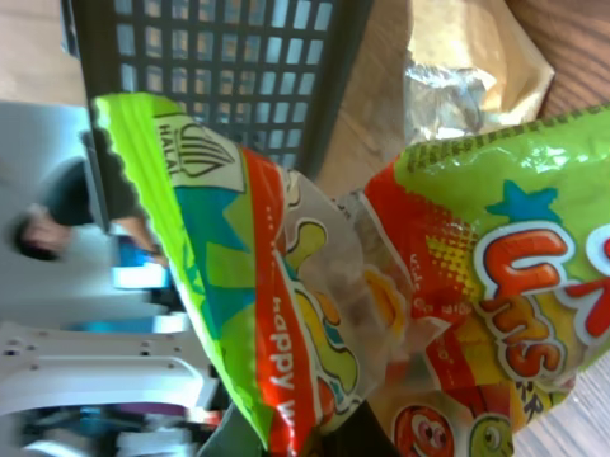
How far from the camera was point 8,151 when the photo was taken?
5.095ft

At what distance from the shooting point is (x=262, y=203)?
82 mm

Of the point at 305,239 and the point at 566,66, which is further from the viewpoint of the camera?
the point at 566,66

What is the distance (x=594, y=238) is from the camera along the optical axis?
10.5 centimetres

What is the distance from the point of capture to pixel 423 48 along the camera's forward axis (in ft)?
0.702

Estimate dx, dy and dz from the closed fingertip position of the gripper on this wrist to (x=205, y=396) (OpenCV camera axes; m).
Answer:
(-0.092, 0.122, 0.287)

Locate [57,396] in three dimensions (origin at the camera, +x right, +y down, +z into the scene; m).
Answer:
(-0.206, 0.140, 0.338)

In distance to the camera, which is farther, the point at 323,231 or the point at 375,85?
the point at 375,85

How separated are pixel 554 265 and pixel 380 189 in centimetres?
5.1

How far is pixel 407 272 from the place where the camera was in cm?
11.2

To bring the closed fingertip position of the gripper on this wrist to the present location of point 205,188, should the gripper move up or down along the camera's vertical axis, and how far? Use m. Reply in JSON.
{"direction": "up", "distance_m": 0.042}

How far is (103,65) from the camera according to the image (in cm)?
35.6

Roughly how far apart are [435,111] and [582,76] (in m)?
0.082

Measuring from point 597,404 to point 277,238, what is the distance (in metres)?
0.219

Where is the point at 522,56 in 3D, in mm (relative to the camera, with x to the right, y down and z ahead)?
(121, -96, 229)

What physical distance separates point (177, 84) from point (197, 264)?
383 mm

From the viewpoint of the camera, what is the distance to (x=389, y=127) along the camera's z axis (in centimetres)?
39.3

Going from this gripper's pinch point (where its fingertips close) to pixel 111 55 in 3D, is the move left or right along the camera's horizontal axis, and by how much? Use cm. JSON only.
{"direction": "left", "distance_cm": 16.8}

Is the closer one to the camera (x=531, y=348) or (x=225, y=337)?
(x=225, y=337)

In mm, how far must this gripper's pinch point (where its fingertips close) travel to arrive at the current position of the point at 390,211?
49

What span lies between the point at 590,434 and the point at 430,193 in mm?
194

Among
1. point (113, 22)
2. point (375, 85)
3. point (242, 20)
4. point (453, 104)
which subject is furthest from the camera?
point (375, 85)

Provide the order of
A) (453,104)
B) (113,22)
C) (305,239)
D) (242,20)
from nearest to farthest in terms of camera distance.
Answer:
(305,239)
(453,104)
(113,22)
(242,20)

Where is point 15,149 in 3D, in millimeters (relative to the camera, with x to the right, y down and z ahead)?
(-1112, -306, 1556)

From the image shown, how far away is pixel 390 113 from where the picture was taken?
0.390 m

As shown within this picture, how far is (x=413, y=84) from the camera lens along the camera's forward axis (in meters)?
0.280

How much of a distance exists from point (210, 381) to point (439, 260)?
323 millimetres
